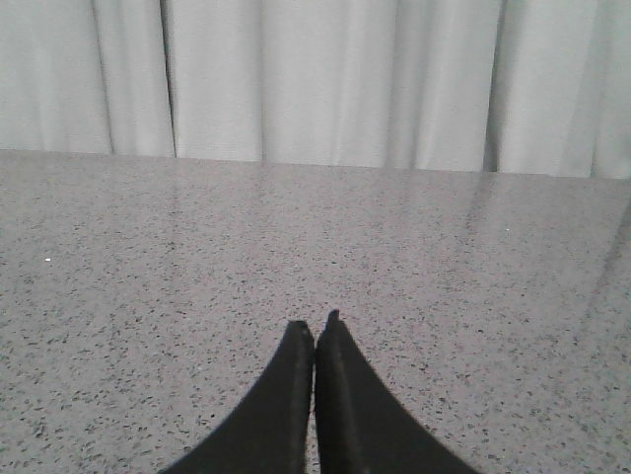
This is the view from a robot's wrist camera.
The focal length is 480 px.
From the viewpoint of this photo, the surface at column 345, row 76 is 0.571 meters away.
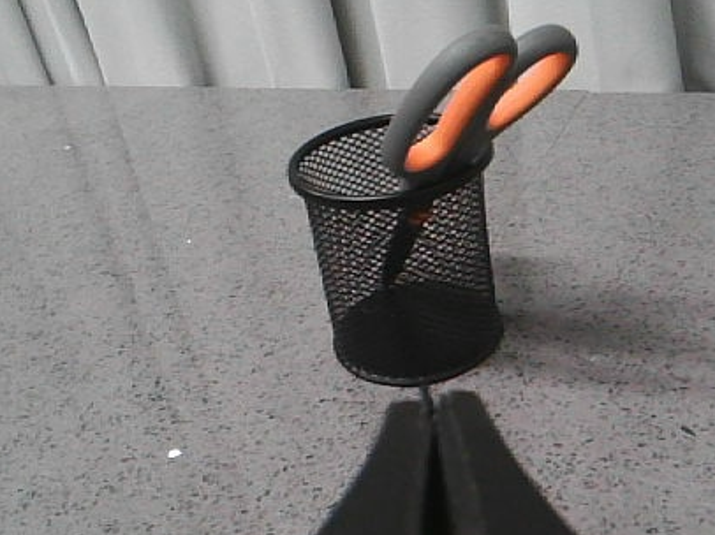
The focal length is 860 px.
From the viewpoint of this photo, the surface at column 95, row 359 is 0.451 meters away.
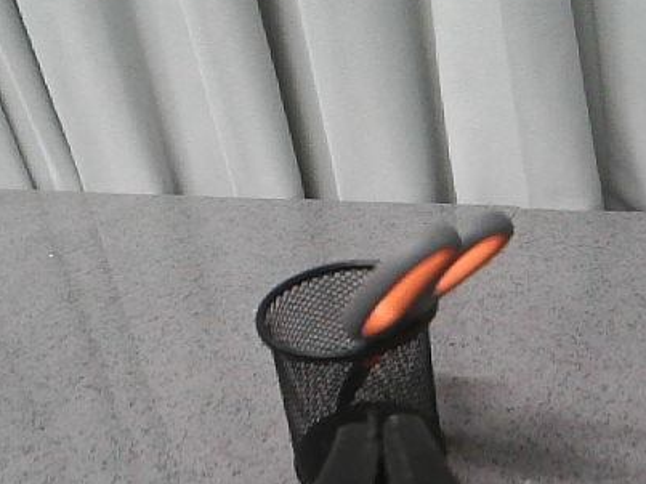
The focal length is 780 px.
From the viewpoint of this photo, the surface at column 72, row 281 is 0.685 meters away.
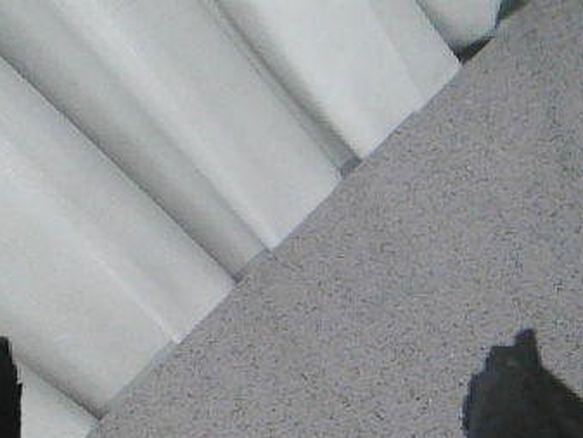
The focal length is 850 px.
From the viewpoint of this photo, the surface at column 419, row 122 is 0.751 meters away.
